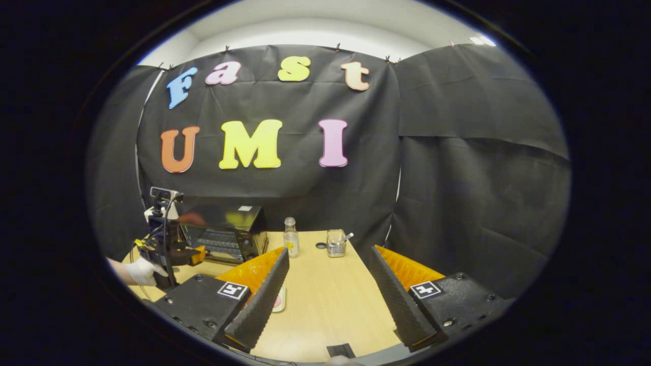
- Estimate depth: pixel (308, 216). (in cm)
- 88.9 centimetres
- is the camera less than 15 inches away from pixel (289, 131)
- no
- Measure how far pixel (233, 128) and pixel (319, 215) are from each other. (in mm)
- 732 millimetres
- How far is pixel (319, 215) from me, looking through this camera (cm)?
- 89.8 centimetres
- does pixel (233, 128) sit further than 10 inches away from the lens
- yes
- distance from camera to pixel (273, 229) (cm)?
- 86.3 centimetres
